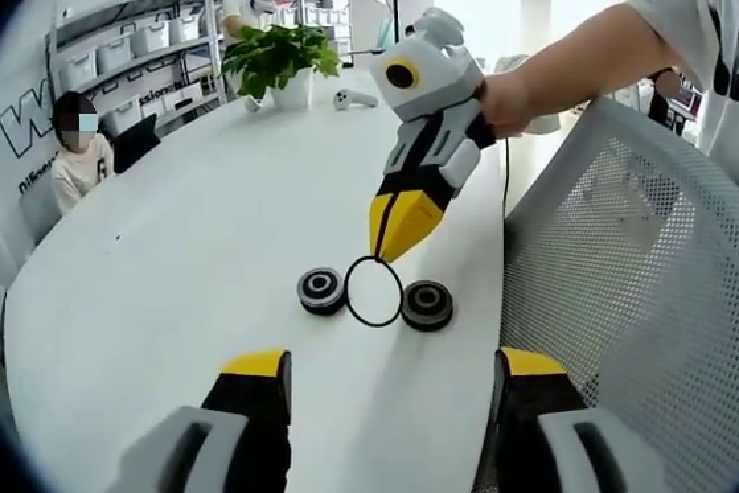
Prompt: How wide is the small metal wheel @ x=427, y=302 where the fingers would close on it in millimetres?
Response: 40 millimeters

